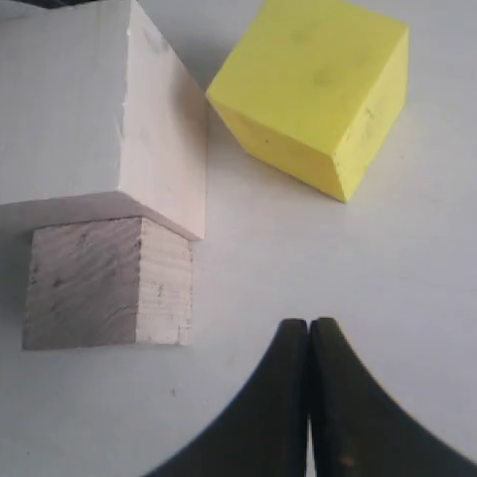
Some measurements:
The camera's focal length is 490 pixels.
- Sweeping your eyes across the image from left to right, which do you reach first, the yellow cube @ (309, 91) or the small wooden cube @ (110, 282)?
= the small wooden cube
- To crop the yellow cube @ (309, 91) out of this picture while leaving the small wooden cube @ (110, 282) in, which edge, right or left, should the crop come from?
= right
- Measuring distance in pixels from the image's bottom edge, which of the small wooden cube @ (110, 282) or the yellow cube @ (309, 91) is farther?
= the yellow cube
